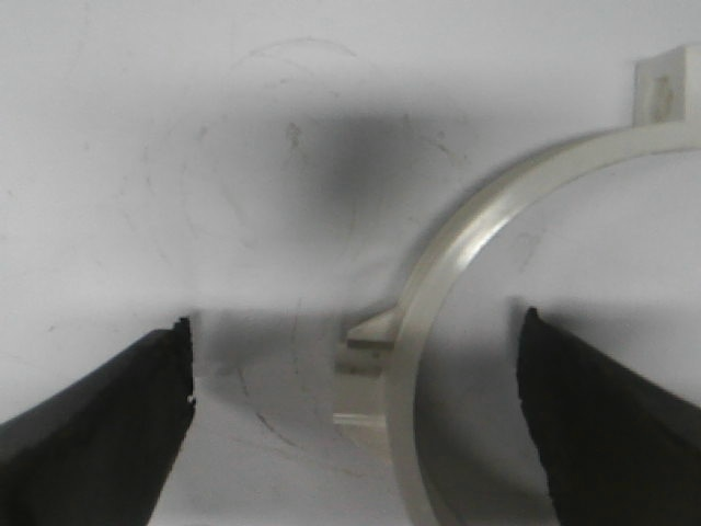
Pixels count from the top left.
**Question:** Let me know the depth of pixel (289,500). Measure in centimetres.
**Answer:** The camera is 13.5 centimetres from pixel (289,500).

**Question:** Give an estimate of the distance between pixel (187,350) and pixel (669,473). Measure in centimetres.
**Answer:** My estimate is 9.4 centimetres.

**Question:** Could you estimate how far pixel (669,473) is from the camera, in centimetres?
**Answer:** Close to 7.0 centimetres.

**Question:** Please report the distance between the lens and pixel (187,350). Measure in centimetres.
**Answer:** I'd say 12.2 centimetres.

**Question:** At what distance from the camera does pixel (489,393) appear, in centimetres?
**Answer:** 13.2 centimetres.

